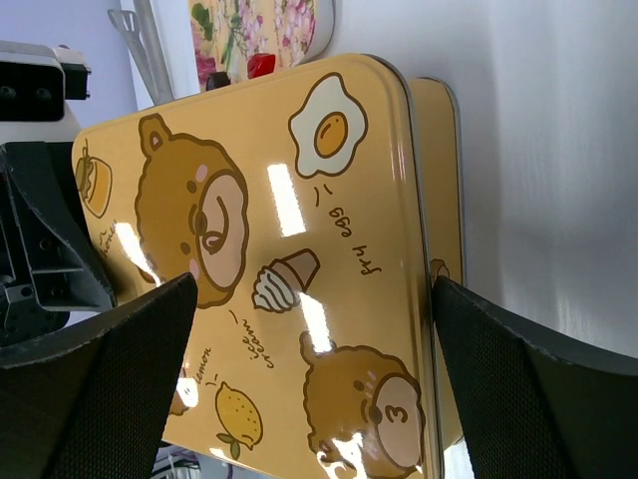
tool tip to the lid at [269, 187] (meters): 0.041
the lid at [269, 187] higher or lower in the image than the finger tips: higher
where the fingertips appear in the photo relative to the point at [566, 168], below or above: below
